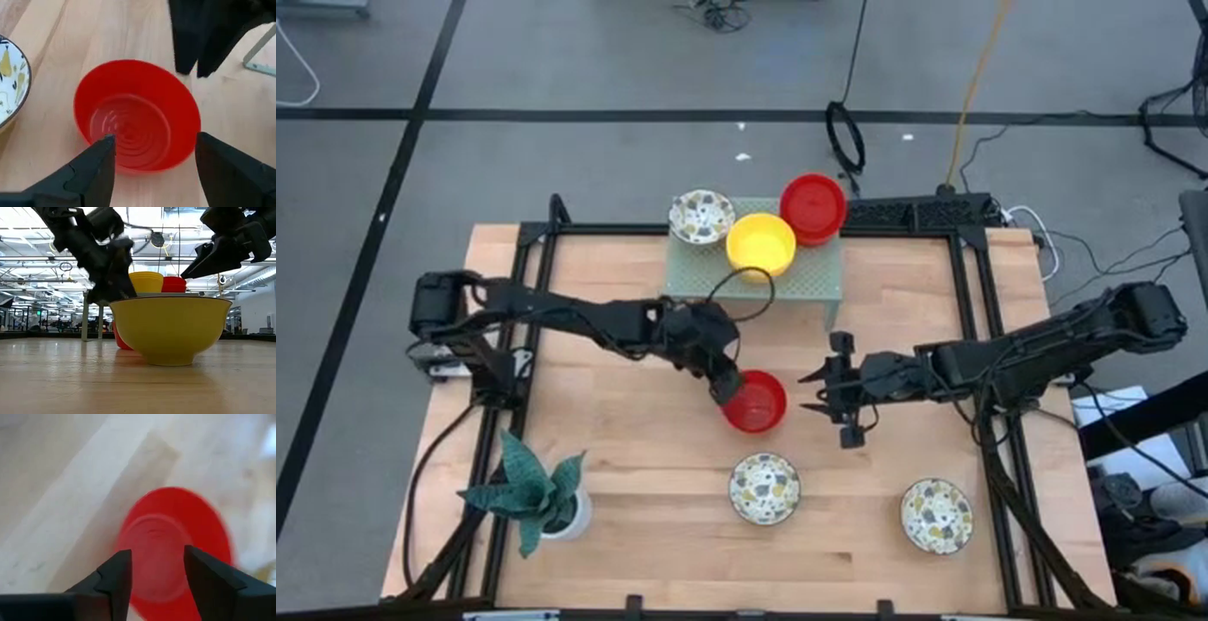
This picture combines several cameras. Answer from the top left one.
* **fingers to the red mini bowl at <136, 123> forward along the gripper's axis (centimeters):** 13.8
